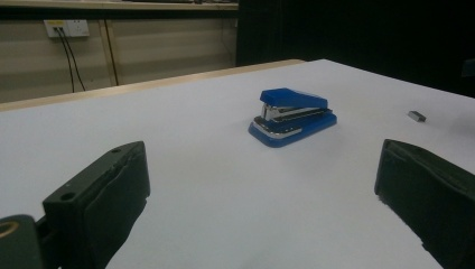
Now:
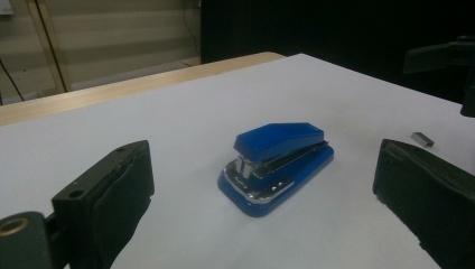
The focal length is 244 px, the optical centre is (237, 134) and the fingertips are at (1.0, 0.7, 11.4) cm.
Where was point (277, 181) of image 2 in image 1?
[289, 127]
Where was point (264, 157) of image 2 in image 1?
[279, 103]
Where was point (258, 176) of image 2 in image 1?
[275, 120]
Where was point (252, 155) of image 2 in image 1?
[271, 101]
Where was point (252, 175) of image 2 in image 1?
[271, 120]
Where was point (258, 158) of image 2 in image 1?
[275, 103]
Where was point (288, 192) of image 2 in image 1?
[298, 135]
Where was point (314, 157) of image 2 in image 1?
[320, 118]
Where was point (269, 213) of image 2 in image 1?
[283, 146]
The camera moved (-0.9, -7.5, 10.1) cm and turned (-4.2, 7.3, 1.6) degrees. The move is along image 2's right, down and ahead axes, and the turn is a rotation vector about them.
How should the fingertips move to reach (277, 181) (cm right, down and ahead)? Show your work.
In image 1: (289, 127)
Lens distortion: small
Without the rotation = (289, 127) rotated by (4.2, -7.3, -1.6) degrees = (257, 108)
Shift in y = 108 - 181 = -73 px
Pixels from centre = 108 - 134 = -26 px
Depth = (focal length × move down - pixels from centre × move ahead) / shift = (244 × (-7.5) - (-26) × 10.1) / (-73) = (-1830 - (-262.6)) / (-73) = -1567.4 / (-73) = 21.5 cm
Right of the camera = (x - centre x) × depth / focal length = (277 - 237) × 21.5 / 244 = 3.5 cm
Down from the camera = (y - centre y) × depth / focal length = (181 - 134) × 21.5 / 244 = 4.1 cm
Offset = (right, down, depth) - fingertips = (3.5, 4.1, 21.5) - (1.0, 0.7, 11.4) = (2.5, 3.4, 10.1) cm
Would closing now pinch that exact spot? no
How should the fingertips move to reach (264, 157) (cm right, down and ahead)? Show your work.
In image 1: (279, 103)
Lens distortion: small
Without the rotation = (279, 103) rotated by (4.2, -7.3, -1.6) degrees = (247, 84)
Shift in y = 84 - 157 = -73 px
Pixels from centre = 84 - 134 = -50 px
Depth = (focal length × move down - pixels from centre × move ahead) / shift = (244 × (-7.5) - (-50) × 10.1) / (-73) = (-1830 - (-505)) / (-73) = -1325 / (-73) = 18.2 cm
Right of the camera = (x - centre x) × depth / focal length = (264 - 237) × 18.2 / 244 = 2.0 cm
Down from the camera = (y - centre y) × depth / focal length = (157 - 134) × 18.2 / 244 = 1.7 cm
Offset = (right, down, depth) - fingertips = (2.0, 1.7, 18.2) - (1.0, 0.7, 11.4) = (1.0, 1.0, 6.8) cm
Would closing now pinch that exact spot? no
